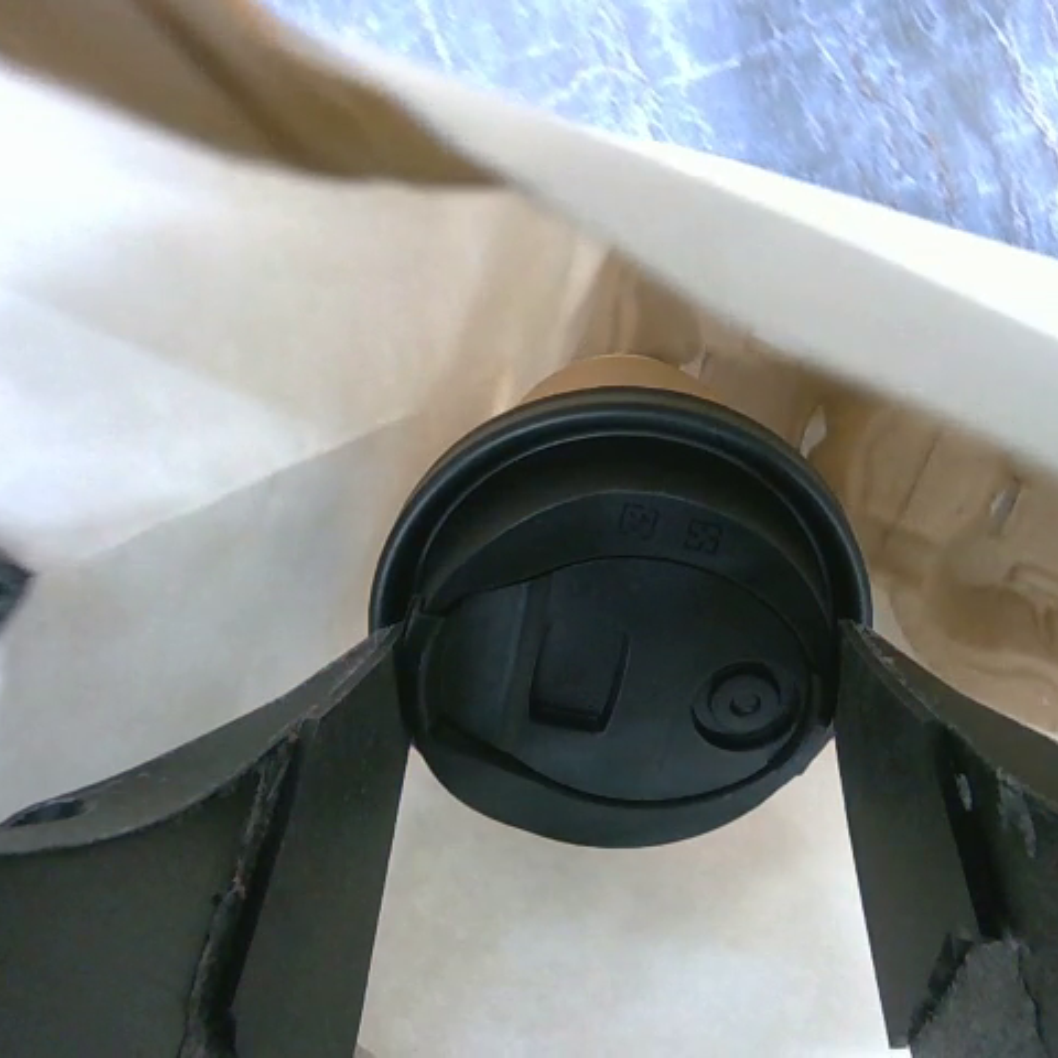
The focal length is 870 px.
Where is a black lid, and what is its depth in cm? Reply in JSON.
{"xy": [620, 574], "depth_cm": 13.3}
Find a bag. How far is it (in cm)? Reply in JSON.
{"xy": [243, 263], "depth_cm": 31.1}
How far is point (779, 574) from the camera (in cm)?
13.4
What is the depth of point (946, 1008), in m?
0.10
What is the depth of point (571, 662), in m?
0.14
